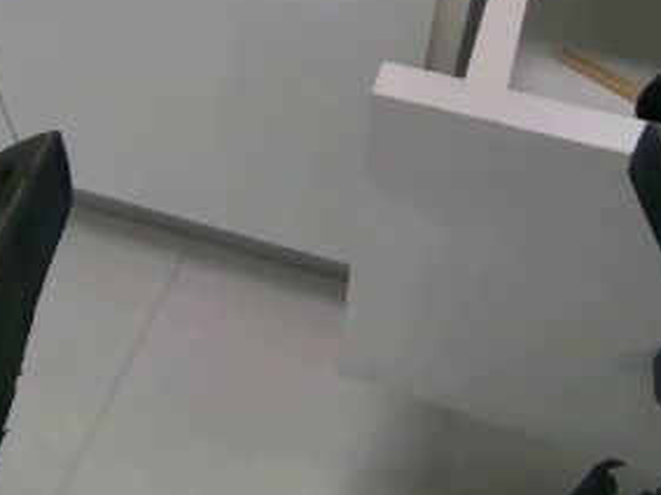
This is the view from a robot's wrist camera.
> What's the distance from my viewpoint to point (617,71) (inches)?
Somewhere near 20.4 inches.
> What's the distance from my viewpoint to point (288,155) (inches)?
Somewhere near 23.9 inches.
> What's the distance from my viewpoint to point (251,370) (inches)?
Somewhere near 29.2 inches.
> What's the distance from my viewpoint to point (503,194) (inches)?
Somewhere near 11.0 inches.
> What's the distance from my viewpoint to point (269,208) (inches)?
Somewhere near 26.3 inches.
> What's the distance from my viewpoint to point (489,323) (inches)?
Somewhere near 13.4 inches.
